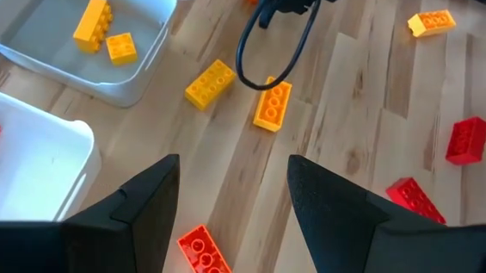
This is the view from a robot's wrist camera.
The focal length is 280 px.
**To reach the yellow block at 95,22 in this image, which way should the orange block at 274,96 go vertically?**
up

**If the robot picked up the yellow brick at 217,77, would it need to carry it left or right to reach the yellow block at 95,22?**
left

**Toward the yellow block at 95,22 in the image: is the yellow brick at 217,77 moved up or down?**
up

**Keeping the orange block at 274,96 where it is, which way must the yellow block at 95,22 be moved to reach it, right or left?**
right

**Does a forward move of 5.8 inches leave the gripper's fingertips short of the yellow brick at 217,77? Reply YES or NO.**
YES.

